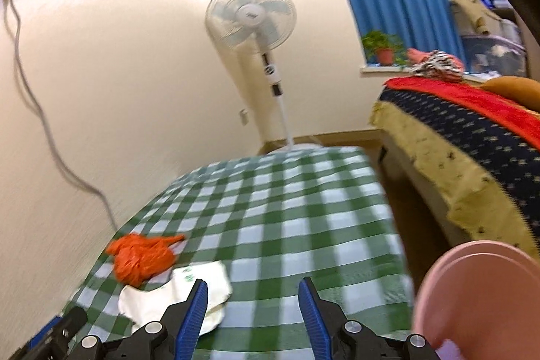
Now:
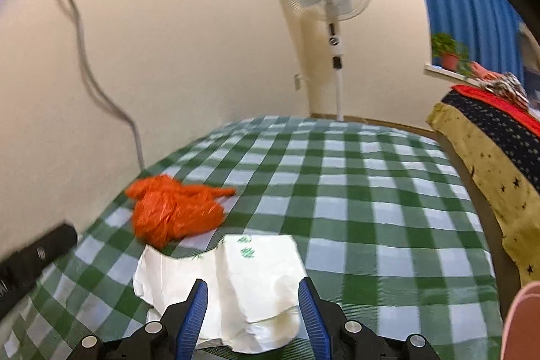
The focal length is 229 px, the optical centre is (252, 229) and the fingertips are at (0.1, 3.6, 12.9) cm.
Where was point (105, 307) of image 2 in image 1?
[105, 332]
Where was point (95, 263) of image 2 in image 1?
[93, 305]
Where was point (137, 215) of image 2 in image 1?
[117, 266]
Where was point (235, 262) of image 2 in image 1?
[182, 286]
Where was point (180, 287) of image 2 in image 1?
[152, 309]
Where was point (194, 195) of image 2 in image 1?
[153, 245]
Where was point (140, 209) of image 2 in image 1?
[118, 261]
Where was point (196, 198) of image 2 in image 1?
[155, 247]
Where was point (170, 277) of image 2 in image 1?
[145, 304]
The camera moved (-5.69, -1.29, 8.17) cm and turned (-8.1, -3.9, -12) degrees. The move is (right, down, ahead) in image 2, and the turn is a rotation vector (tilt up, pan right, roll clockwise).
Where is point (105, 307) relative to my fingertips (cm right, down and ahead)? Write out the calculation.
In image 1: (105, 332)
Lens distortion: too large to triangulate
Estimated depth: about 16.7 cm
Right of the camera: about -13.3 cm
Down from the camera: about 7.0 cm
From the fingertips = (right, down, depth) - fingertips = (-13.3, 7.0, 16.7) - (0.1, 3.6, 12.9) = (-13.4, 3.4, 3.8) cm
Between the fingers? no
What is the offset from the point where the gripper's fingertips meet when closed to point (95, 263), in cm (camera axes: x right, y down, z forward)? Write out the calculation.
In image 1: (93, 305)
Lens distortion: too large to triangulate
Estimated depth: about 20.0 cm
Right of the camera: about -16.7 cm
Down from the camera: about 3.6 cm
From the fingertips = (right, down, depth) - fingertips = (-16.7, 3.6, 20.0) - (0.1, 3.6, 12.9) = (-16.8, 0.0, 7.1) cm
Between the fingers? no
